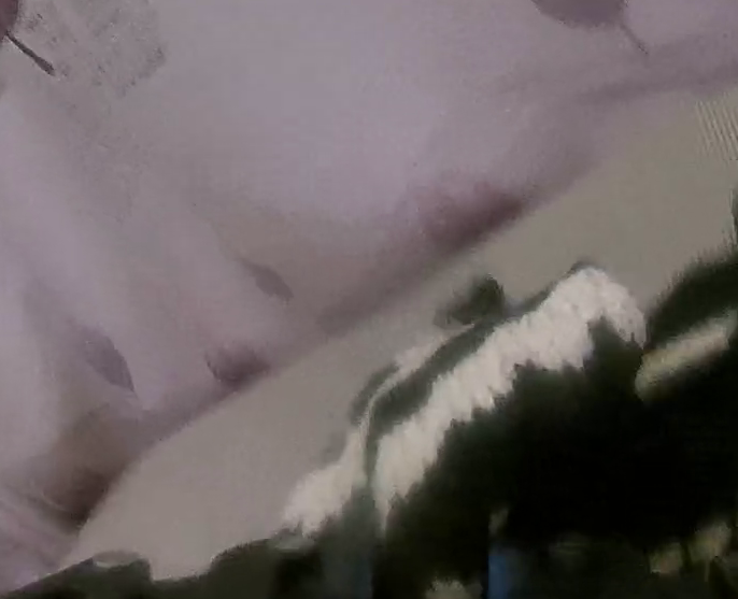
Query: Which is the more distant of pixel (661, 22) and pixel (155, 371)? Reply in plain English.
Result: Pixel (155, 371) is further away.
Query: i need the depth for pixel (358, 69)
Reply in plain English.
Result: Depth: 0.443m.
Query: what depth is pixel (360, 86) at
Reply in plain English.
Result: Its depth is about 0.448m.
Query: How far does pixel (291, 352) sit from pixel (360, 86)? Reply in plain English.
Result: roughly 0.234m
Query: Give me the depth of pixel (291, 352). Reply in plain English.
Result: Depth: 0.609m.
